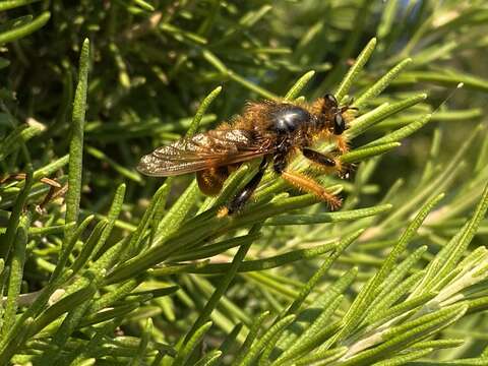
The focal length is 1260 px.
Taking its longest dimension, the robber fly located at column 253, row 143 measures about 0.9 in.
